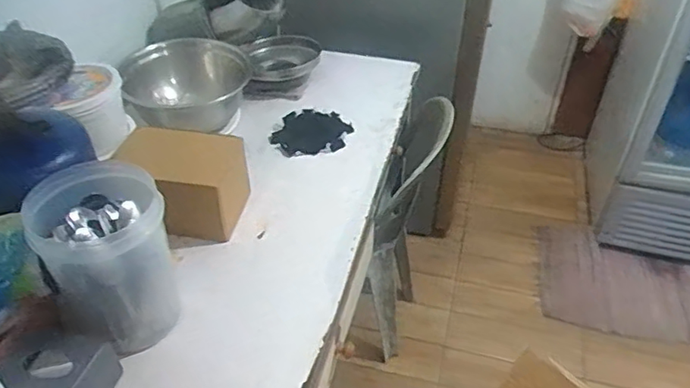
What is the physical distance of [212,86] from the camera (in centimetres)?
123.7

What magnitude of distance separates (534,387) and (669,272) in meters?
1.816

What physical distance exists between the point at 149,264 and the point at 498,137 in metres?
2.013

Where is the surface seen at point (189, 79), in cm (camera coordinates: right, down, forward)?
(-32.8, -24.1, 120.8)

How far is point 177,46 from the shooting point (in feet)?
4.059

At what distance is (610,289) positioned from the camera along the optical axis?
187.0 centimetres

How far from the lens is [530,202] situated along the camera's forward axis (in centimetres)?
230.1

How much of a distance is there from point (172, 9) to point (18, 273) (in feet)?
2.506

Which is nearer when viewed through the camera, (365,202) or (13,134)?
(13,134)

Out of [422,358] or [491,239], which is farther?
[491,239]

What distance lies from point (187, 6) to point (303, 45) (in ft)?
0.953

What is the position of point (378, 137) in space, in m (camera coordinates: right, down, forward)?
(0.071, -0.119, 1.207)

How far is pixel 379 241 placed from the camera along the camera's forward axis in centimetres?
145.7

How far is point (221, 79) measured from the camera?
4.071ft

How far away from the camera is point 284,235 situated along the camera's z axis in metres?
1.019

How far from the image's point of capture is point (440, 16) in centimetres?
166.0

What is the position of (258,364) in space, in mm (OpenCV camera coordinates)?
(-124, 246, 826)

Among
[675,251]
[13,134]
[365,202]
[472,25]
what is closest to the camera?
[13,134]

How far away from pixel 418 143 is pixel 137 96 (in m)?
0.683

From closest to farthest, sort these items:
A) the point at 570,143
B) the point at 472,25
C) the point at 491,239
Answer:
the point at 472,25 < the point at 491,239 < the point at 570,143

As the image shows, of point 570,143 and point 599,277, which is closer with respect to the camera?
point 599,277

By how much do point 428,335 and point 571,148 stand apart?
119.8 centimetres

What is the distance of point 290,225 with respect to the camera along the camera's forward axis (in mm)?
1043
